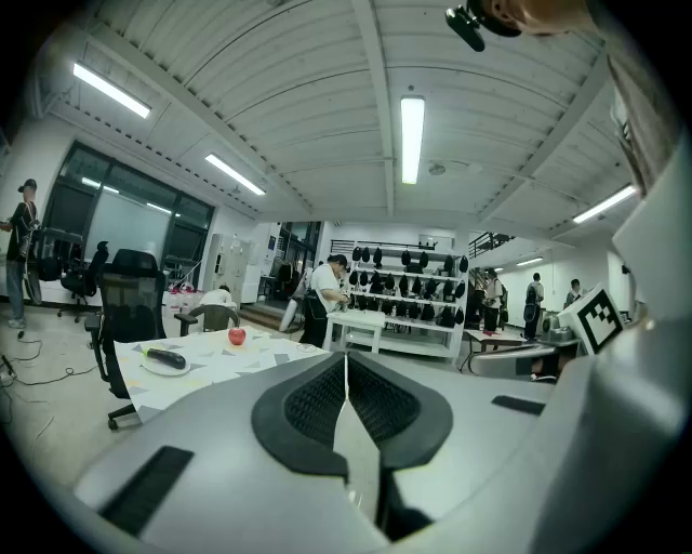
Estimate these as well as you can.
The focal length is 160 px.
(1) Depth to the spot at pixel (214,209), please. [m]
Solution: 3.31
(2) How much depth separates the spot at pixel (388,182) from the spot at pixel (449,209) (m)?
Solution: 0.71
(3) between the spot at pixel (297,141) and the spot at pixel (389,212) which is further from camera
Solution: spot at pixel (389,212)
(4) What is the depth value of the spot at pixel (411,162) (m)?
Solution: 1.58
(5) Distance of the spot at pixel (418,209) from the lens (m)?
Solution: 3.28
